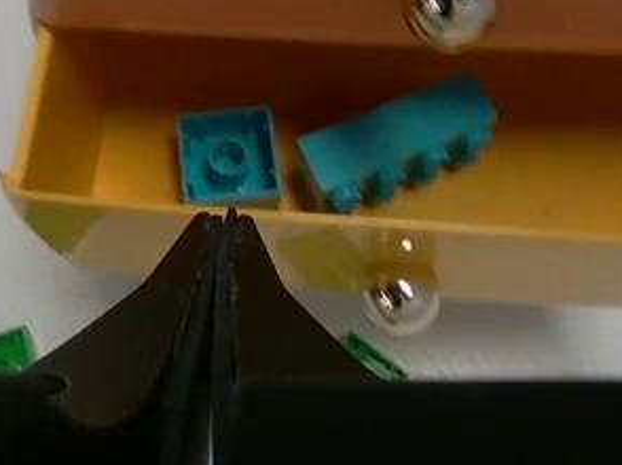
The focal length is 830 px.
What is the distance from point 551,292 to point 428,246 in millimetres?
58

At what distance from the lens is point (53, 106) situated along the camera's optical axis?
0.230 metres

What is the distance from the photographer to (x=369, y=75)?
286 mm

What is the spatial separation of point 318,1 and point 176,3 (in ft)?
0.120

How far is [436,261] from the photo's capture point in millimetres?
238

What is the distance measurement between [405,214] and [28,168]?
12.7cm

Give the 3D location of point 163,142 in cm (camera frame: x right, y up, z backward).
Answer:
(-5.1, 3.1, -28.4)

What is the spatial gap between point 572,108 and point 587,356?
0.438 feet

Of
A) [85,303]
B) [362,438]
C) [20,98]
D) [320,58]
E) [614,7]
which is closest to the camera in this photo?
[362,438]

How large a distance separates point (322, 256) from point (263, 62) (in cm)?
8.4

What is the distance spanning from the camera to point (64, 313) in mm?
377

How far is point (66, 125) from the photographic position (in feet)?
0.793

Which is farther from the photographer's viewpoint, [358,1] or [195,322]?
[358,1]

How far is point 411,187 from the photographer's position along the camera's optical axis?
0.283 metres

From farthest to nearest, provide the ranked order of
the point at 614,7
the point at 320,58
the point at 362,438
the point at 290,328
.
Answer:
1. the point at 320,58
2. the point at 614,7
3. the point at 290,328
4. the point at 362,438

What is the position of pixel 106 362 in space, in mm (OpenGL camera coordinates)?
(-20, -13, -83)

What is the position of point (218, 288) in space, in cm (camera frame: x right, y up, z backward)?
(-1.2, -0.7, -10.7)

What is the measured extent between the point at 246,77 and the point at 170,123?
31 mm

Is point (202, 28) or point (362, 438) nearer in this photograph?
point (362, 438)

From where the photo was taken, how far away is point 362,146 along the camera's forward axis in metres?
0.261

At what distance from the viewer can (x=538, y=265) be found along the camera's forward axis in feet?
0.783

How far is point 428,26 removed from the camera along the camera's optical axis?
0.189 meters

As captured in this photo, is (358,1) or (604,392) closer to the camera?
(604,392)
